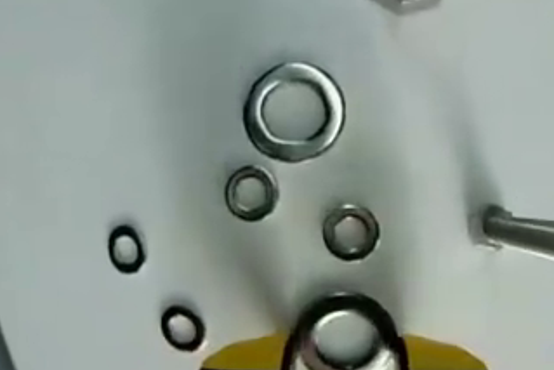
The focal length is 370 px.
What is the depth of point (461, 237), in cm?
12.4
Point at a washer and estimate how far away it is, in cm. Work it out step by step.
Location: (289, 73)
Opposite edges: (259, 79), (329, 149)
Apparent size = √((329 − 259)² + (149 − 79)²) = 99 px
True size ≈ 3.6 cm
Distance from the camera = focal length × true size / apparent size = 370 × 3.6 / 99 = 13.5 cm
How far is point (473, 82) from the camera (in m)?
0.127
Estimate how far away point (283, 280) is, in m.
0.125
